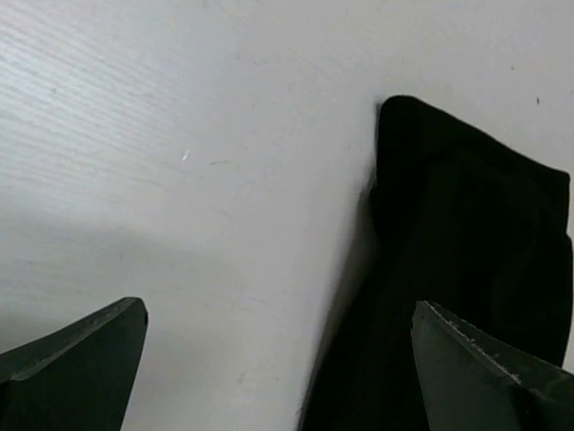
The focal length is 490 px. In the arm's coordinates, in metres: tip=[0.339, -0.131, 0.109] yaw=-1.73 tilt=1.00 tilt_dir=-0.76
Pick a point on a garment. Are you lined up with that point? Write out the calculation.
Garment: at (469, 214)
Going straight down, the gripper lands at: (142, 273)
Gap right in the picture ≈ 0.225 m
Gap up in the picture ≈ 0.024 m
Picture right, in the arm's axes = (cos(yaw), sin(yaw)) = (cos(-1.73), sin(-1.73)) = (-0.159, -0.987)
Picture up, in the arm's axes = (-sin(yaw), cos(yaw)) = (0.987, -0.159)
Move = gap right × picture right + gap up × picture up = 0.225 × (-0.159, -0.987) + 0.024 × (0.987, -0.159) = (-0.012, -0.226) m
Goal = tip + move = (0.339, -0.131) + (-0.012, -0.226) = (0.327, -0.357) m
Length of the move = √((-0.012)² + (-0.226)²) = 0.226 m
Lined up (within 0.02 m)? 0.226 ≥ 0.02, so no
